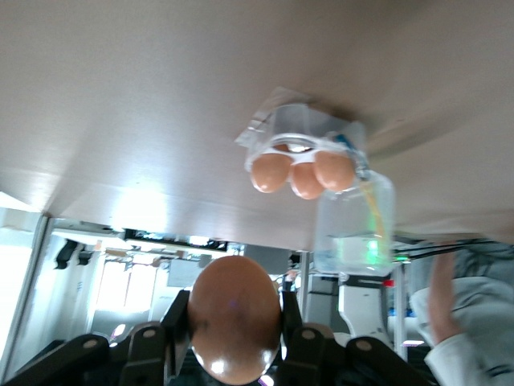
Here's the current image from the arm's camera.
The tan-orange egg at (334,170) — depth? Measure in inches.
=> About 11.1 inches.
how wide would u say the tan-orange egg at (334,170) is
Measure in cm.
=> About 3.6 centimetres.
